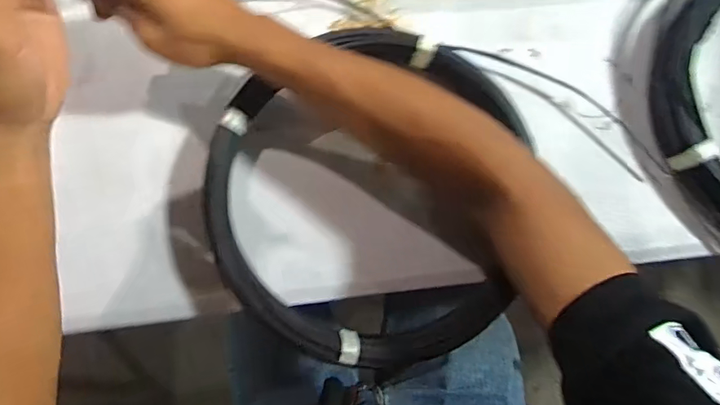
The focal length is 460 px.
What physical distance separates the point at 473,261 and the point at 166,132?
291 mm

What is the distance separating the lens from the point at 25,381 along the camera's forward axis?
27.8cm

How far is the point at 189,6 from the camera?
0.31 metres

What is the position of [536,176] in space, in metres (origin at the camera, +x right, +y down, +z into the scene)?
(0.122, -0.018, 0.321)

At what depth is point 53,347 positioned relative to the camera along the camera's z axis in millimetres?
298

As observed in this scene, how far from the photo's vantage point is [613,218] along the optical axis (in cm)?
44.4

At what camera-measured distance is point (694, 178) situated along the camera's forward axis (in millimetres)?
415

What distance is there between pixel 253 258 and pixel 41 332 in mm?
154

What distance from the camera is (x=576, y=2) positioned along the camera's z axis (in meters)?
0.45

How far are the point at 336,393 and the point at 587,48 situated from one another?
1.502 feet

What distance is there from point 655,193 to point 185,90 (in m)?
0.44

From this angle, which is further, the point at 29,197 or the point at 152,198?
the point at 152,198

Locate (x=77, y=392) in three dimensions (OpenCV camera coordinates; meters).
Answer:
(-0.575, 0.386, 0.943)

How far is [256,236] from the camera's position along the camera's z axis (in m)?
0.40

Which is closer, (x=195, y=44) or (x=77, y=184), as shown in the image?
(x=195, y=44)

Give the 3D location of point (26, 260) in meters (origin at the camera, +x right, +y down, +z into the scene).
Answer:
(-0.194, 0.033, 0.269)

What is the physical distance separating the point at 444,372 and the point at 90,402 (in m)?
0.80

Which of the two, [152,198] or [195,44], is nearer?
[195,44]

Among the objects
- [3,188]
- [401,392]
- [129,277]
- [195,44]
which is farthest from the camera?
[401,392]

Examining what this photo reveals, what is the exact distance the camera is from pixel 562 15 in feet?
1.49

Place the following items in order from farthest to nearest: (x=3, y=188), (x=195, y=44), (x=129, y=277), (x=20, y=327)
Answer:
(x=129, y=277) → (x=195, y=44) → (x=20, y=327) → (x=3, y=188)

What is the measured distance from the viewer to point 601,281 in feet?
0.90

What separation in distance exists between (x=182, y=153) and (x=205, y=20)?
12.8 cm
